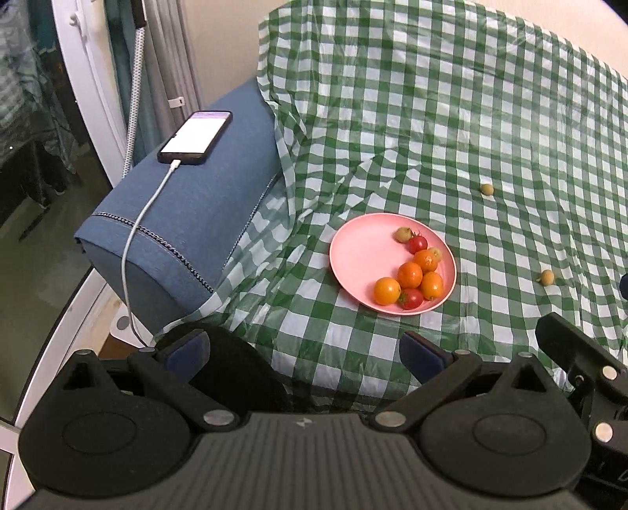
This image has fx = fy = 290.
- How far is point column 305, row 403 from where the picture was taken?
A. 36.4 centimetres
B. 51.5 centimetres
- A. 36.4 centimetres
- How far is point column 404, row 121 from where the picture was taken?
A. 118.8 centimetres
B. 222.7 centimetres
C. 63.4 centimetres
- C. 63.4 centimetres
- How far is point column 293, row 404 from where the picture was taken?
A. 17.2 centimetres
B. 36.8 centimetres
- B. 36.8 centimetres
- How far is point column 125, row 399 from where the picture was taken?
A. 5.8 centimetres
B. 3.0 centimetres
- A. 5.8 centimetres
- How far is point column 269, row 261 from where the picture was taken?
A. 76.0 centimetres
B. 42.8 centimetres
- B. 42.8 centimetres
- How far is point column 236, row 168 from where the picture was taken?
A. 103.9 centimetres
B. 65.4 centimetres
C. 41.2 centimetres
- C. 41.2 centimetres
